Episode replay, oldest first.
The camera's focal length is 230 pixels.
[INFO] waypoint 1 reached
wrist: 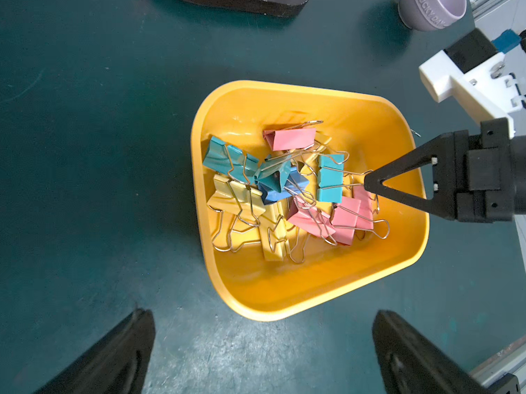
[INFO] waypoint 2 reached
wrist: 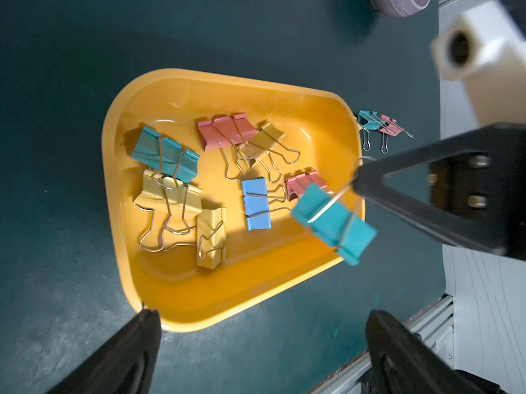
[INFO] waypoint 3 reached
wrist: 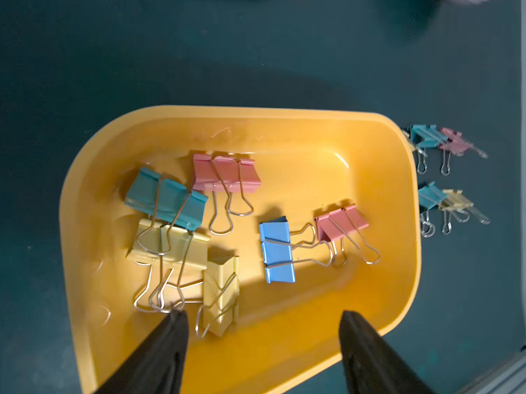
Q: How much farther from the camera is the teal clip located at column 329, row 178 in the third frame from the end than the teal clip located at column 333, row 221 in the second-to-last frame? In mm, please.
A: 120 millimeters
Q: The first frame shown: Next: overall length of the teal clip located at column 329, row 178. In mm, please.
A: about 50 millimeters
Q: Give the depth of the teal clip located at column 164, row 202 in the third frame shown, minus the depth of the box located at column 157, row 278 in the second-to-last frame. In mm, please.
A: -38 millimeters
